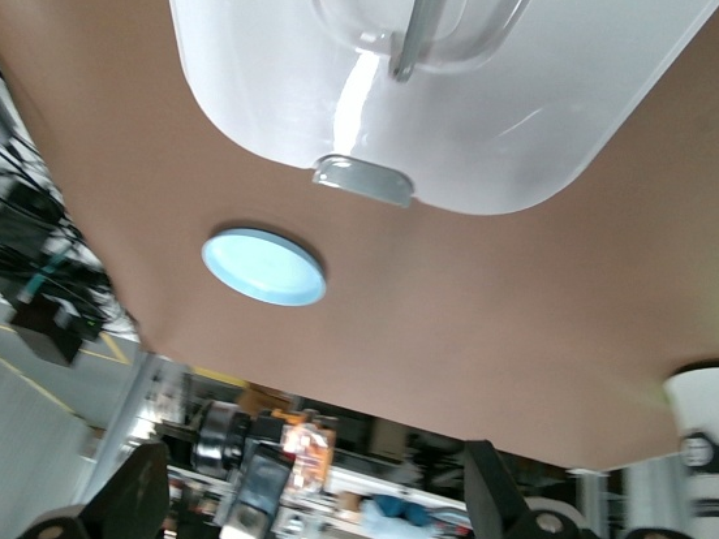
### Camera distance of the box at (450, 110)?
A. 233.7cm
B. 55.0cm
C. 26.7cm
D. 113.4cm
C

### closest to cam between the spot at (616, 455) and the spot at (547, 215)?
A. the spot at (547, 215)
B. the spot at (616, 455)
A

### How much farther away does the spot at (341, 380) sit than the spot at (697, 51)?
A. 43.7cm
B. 25.4cm
C. 75.2cm
C

### So how far away from us is the spot at (158, 59) in this picture?
A. 31.7cm
B. 47.4cm
C. 14.2cm
D. 21.2cm
B

### Depth to the spot at (378, 395), please.
A. 114.3cm
B. 500.9cm
C. 239.3cm
A

